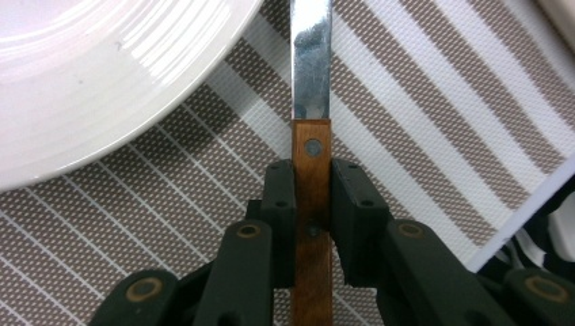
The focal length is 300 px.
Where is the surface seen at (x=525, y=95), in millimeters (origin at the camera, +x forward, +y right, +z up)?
(130, 106, 30)

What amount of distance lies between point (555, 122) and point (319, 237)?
0.413ft

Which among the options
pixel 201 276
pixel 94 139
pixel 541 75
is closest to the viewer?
pixel 201 276

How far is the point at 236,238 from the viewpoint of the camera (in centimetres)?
6.5

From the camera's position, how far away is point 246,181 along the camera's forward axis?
12.1 cm

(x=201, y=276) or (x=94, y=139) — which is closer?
(x=201, y=276)

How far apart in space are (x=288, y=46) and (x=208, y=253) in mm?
91

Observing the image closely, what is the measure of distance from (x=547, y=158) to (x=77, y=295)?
8.39 inches

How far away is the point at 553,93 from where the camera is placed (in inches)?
5.20

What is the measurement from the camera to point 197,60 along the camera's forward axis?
85 millimetres

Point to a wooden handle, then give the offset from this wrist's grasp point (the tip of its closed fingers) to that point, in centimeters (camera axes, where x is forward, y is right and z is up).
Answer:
(312, 146), offset (-2.1, -0.2, 1.3)

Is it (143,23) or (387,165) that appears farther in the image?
(387,165)

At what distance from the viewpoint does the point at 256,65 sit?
0.384 feet

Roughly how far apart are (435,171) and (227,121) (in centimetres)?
9.3

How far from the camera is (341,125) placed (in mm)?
123

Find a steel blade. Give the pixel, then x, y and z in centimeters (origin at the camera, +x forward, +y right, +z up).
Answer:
[311, 60], at (9.1, 0.7, 3.2)

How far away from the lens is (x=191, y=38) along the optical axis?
89 millimetres

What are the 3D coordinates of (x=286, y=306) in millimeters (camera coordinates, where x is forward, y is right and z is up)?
(124, 0, -60)

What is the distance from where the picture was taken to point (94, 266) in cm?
11.8
